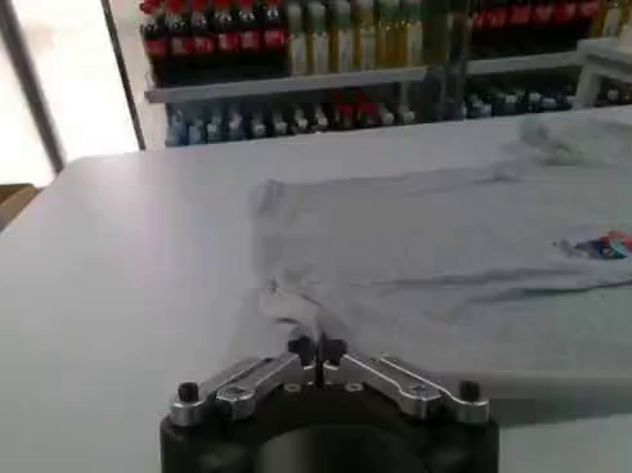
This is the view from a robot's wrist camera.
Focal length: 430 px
camera-to-point [453, 40] distance (m):
1.24
camera-to-point [94, 31] distance (m):
1.76
camera-to-point [223, 270] distance (m):
0.37
camera-to-point [164, 107] distance (m):
1.61
